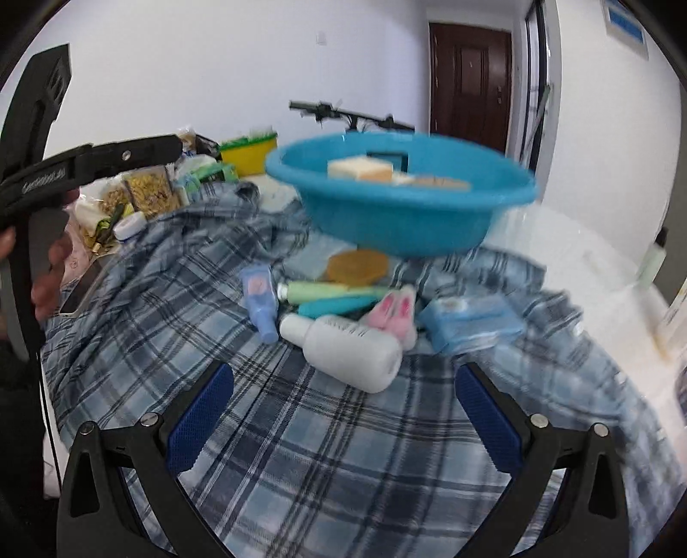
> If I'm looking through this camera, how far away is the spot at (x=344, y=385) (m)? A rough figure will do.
I'd say 0.17 meters.
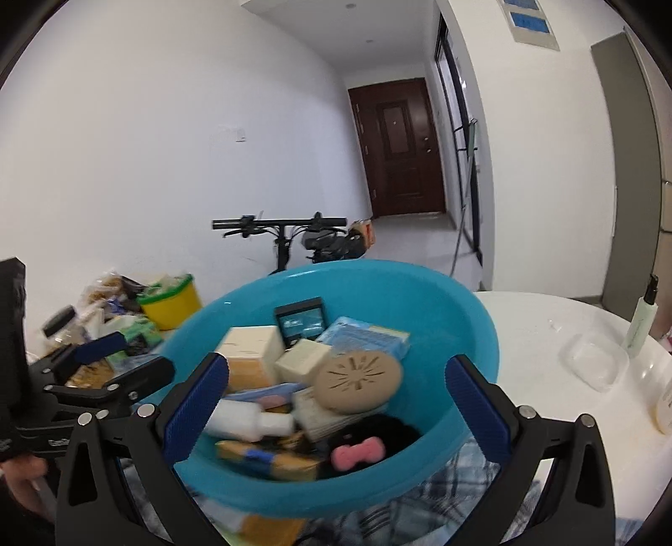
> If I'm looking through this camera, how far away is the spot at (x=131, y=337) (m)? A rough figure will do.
I'd say 0.38 meters.
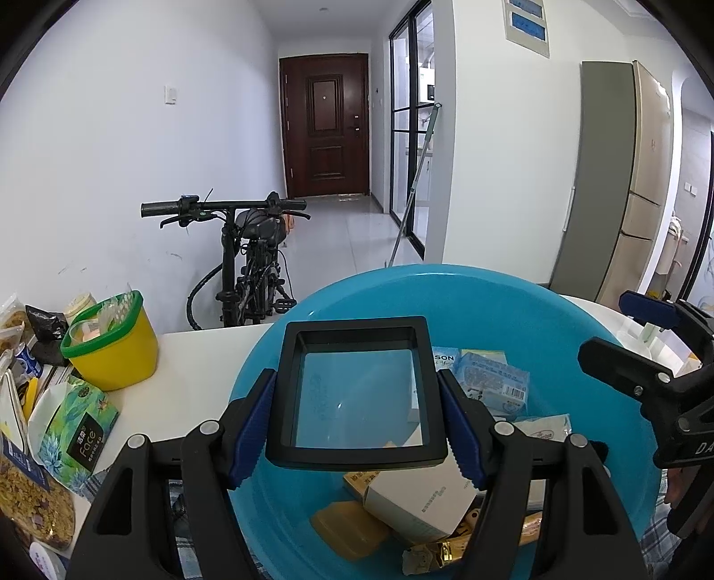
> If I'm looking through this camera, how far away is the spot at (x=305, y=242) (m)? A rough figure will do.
I'd say 2.53 meters.
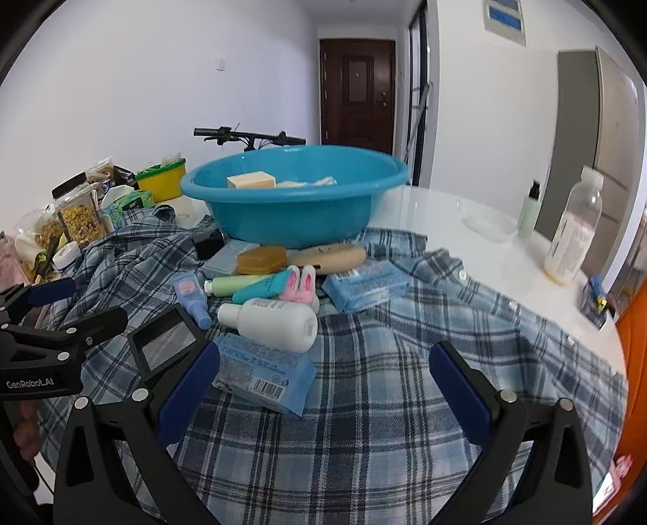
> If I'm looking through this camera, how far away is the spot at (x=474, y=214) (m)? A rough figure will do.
I'd say 0.44 meters.
